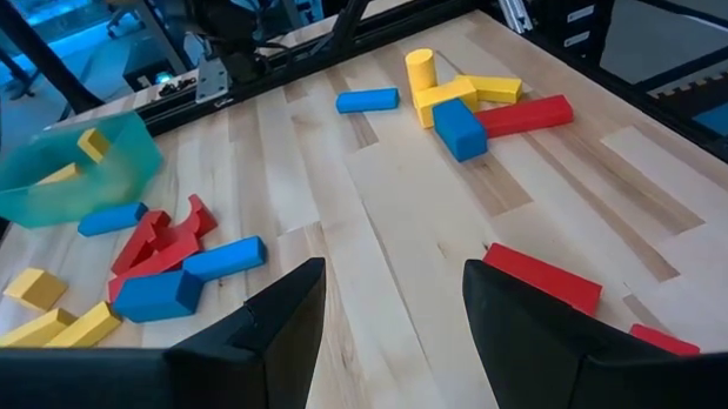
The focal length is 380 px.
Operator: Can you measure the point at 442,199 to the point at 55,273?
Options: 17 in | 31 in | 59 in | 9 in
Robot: 17 in
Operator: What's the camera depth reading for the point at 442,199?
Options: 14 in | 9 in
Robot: 14 in
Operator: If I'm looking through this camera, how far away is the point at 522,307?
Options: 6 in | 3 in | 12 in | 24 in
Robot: 3 in
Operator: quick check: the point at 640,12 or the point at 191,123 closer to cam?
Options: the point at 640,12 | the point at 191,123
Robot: the point at 191,123
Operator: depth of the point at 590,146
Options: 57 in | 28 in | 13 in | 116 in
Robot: 13 in
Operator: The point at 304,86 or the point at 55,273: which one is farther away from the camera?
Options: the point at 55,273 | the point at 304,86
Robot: the point at 304,86
